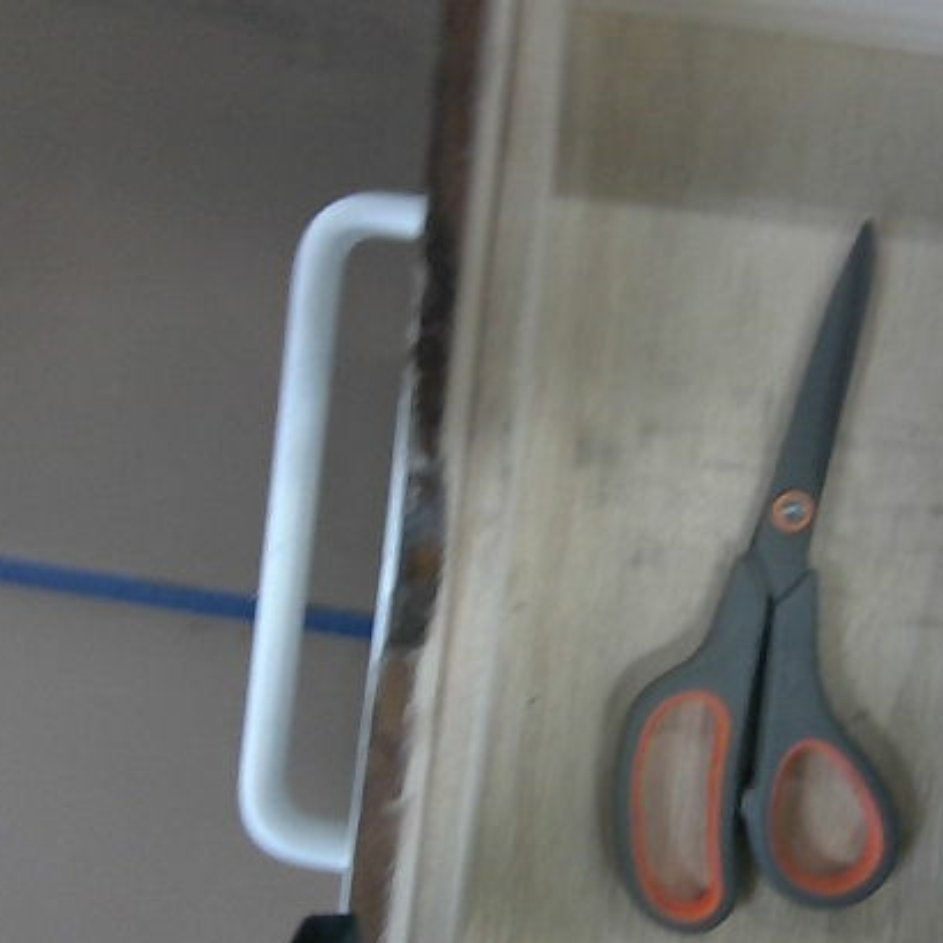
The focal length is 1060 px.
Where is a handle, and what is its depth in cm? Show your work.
Position in the image: (815, 804)
Edges: (764, 658), (848, 903)
Size in the image = sqrt((848 - 764)^2 + (903 - 658)^2) = 259 px
Physical size: about 7.4 cm
Distance from the camera = focal length * physical size / size in the image = 1060 * 7.4 / 259 = 30.3 cm
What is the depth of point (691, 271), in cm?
28.9
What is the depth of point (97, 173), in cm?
39.0
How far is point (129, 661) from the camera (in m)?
0.404
